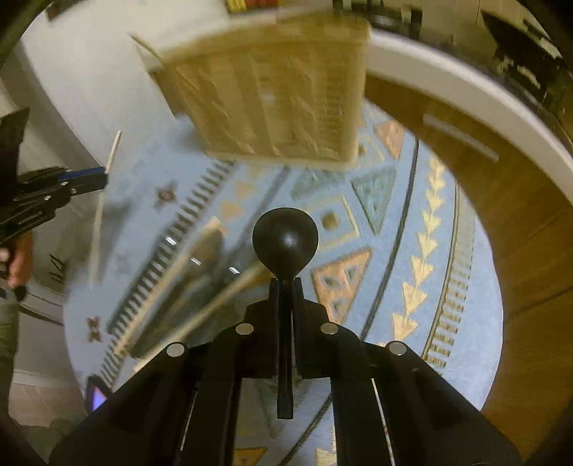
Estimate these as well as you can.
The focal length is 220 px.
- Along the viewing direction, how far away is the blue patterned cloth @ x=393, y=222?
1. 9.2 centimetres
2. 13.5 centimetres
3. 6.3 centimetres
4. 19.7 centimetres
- 4. 19.7 centimetres
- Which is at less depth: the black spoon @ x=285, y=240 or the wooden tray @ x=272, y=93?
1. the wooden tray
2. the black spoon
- 2. the black spoon
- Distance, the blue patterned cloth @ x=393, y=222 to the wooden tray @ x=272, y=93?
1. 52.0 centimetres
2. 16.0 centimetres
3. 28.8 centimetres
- 2. 16.0 centimetres
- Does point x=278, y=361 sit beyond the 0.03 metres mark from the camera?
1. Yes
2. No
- 1. Yes
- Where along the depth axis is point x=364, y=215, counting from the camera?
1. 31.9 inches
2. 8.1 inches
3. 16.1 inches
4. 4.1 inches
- 2. 8.1 inches
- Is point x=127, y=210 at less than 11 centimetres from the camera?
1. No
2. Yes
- 1. No
